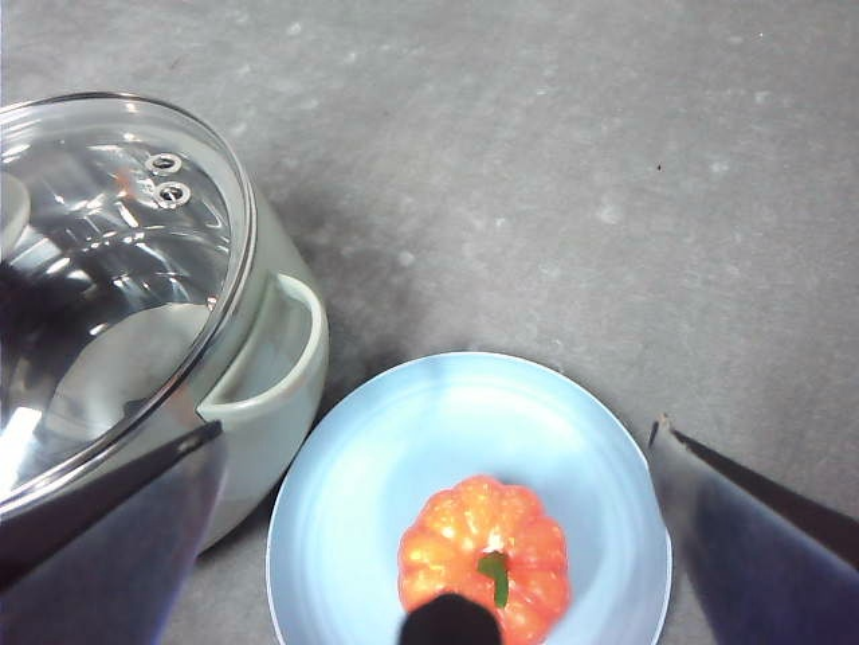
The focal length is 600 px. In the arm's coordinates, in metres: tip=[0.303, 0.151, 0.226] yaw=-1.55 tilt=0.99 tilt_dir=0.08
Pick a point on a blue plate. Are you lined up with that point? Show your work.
Blue plate: pixel (448, 417)
Going straight down, the gripper lands at: (469, 588)
Gap right in the picture ≈ -0.012 m
Gap up in the picture ≈ 0.103 m
Picture right, in the arm's axes = (cos(yaw), sin(yaw)) = (cos(-1.55), sin(-1.55)) = (0.021, -1.000)
Picture up, in the arm's axes = (-sin(yaw), cos(yaw)) = (1.000, 0.021)
Move = gap right × picture right + gap up × picture up = -0.012 × (0.021, -1.000) + 0.103 × (1.000, 0.021) = (0.103, 0.014) m
New position = tip + move = (0.303, 0.151) + (0.103, 0.014) = (0.406, 0.165) m
Distance to move = √(0.103² + 0.014²) = 0.104 m
Lined up (within 0.02 m)? 0.104 ≥ 0.02, so no
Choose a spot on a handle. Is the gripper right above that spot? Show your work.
Handle: pixel (261, 403)
Going straight down, the gripper lands at: (469, 588)
Gap right in the picture ≈ -0.080 m
Gap up in the picture ≈ 0.057 m
Picture right, in the arm's axes = (cos(yaw), sin(yaw)) = (cos(-1.55), sin(-1.55)) = (0.021, -1.000)
Picture up, in the arm's axes = (-sin(yaw), cos(yaw)) = (1.000, 0.021)
Move = gap right × picture right + gap up × picture up = -0.080 × (0.021, -1.000) + 0.057 × (1.000, 0.021) = (0.055, 0.081) m
New position = tip + move = (0.303, 0.151) + (0.055, 0.081) = (0.358, 0.232) m
Distance to move = √(0.055² + 0.081²) = 0.098 m
Lined up (within 0.02 m)? 0.098 ≥ 0.02, so no
